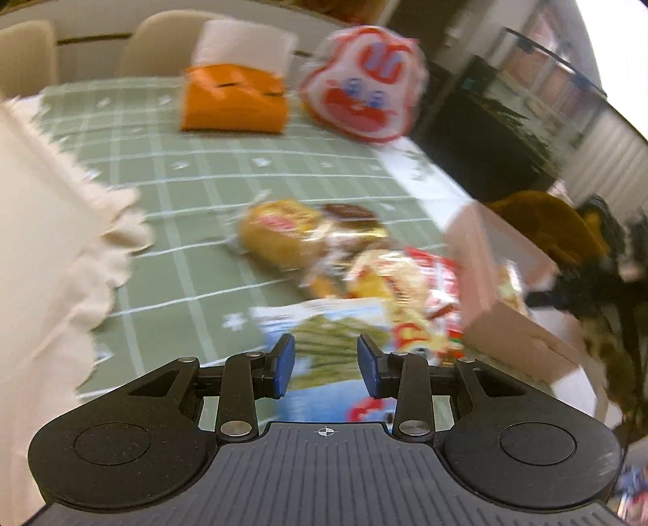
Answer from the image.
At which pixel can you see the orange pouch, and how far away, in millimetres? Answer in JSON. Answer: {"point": [233, 101], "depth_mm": 333}
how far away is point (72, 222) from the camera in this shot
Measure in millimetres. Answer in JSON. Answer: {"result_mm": 158}
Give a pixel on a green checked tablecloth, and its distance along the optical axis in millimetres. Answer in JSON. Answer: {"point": [182, 182], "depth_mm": 275}
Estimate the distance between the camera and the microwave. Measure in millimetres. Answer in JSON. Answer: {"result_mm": null}
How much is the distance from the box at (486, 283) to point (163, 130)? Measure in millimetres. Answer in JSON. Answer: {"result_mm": 414}
